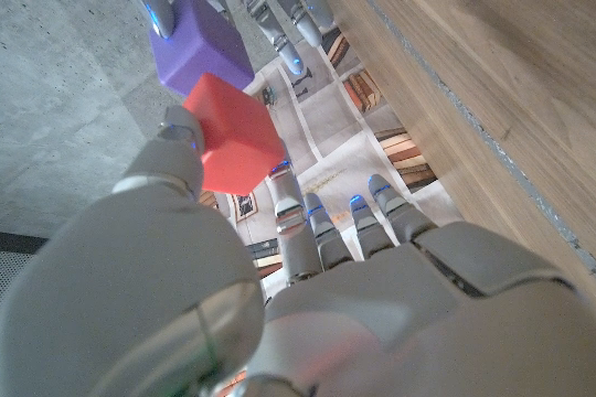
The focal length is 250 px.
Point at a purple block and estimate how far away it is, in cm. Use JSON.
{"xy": [202, 49], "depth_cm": 13.8}
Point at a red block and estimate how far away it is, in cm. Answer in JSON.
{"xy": [244, 153], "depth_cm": 11.9}
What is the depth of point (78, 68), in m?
0.689
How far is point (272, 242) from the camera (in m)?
0.648
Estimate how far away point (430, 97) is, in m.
0.381
